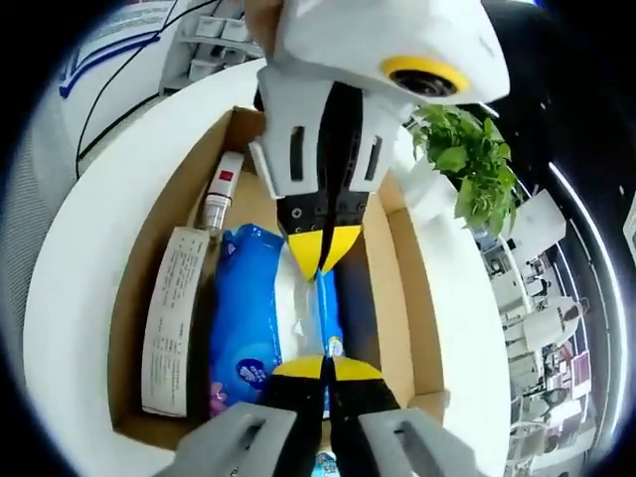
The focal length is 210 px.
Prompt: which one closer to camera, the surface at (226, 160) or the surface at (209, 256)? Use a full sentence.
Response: Looking at the surface at (226, 160) and the surface at (209, 256), what sits nearer the lens is the surface at (209, 256).

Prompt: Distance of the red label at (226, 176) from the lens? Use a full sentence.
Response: The camera's distance to the red label at (226, 176) comes out to 0.195 m.

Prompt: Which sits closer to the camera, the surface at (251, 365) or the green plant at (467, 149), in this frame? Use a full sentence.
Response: Out of the surface at (251, 365) and the green plant at (467, 149), closest to the camera is the surface at (251, 365).

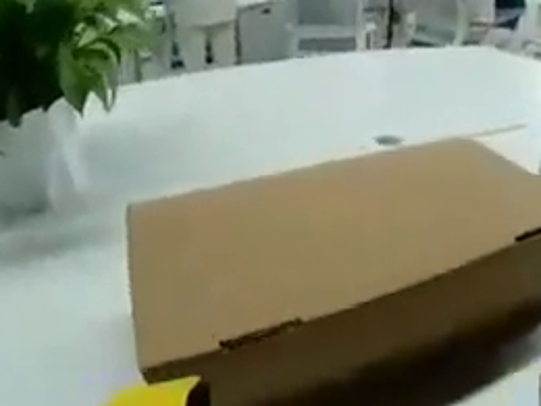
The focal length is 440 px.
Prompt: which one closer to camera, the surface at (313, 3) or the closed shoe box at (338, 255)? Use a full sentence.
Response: Looking at the surface at (313, 3) and the closed shoe box at (338, 255), what sits nearer the lens is the closed shoe box at (338, 255).

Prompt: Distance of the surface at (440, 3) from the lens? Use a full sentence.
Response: The camera's distance to the surface at (440, 3) comes out to 2.768 m.

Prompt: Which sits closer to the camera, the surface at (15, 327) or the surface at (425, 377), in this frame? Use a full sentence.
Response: Out of the surface at (15, 327) and the surface at (425, 377), closest to the camera is the surface at (425, 377).

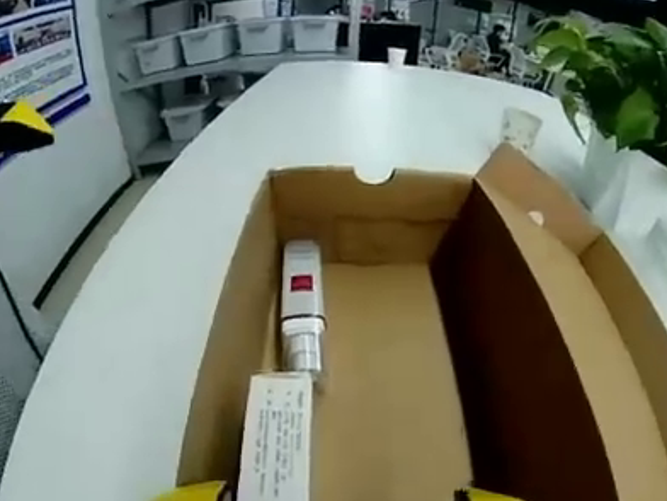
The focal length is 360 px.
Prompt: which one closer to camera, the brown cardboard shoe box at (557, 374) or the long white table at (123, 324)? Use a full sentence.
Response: Looking at the brown cardboard shoe box at (557, 374) and the long white table at (123, 324), what sits nearer the lens is the brown cardboard shoe box.

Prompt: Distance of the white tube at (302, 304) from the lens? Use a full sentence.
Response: The camera's distance to the white tube at (302, 304) comes out to 0.227 m.

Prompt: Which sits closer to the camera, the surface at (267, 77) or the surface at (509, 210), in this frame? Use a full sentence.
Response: Out of the surface at (267, 77) and the surface at (509, 210), closest to the camera is the surface at (509, 210).

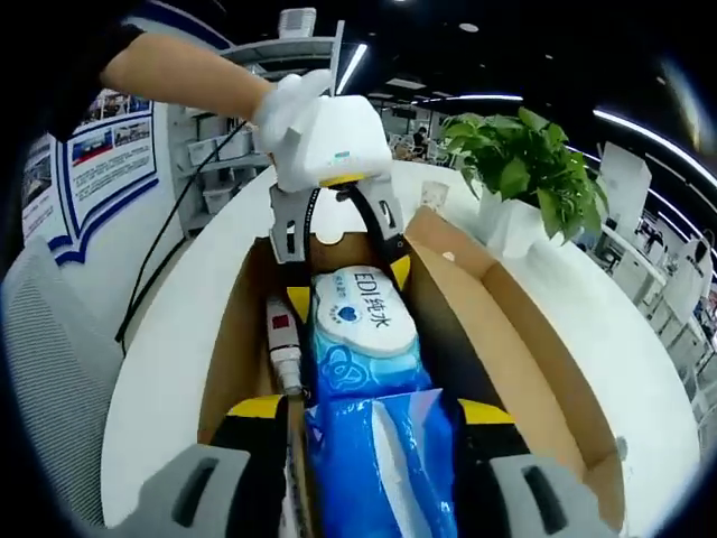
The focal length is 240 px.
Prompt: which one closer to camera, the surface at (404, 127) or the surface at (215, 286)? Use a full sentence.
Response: Looking at the surface at (404, 127) and the surface at (215, 286), what sits nearer the lens is the surface at (215, 286).

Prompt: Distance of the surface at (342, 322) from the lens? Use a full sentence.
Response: The camera's distance to the surface at (342, 322) comes out to 0.171 m.

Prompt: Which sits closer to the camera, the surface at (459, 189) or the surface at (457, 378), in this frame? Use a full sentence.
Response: Out of the surface at (459, 189) and the surface at (457, 378), closest to the camera is the surface at (457, 378).

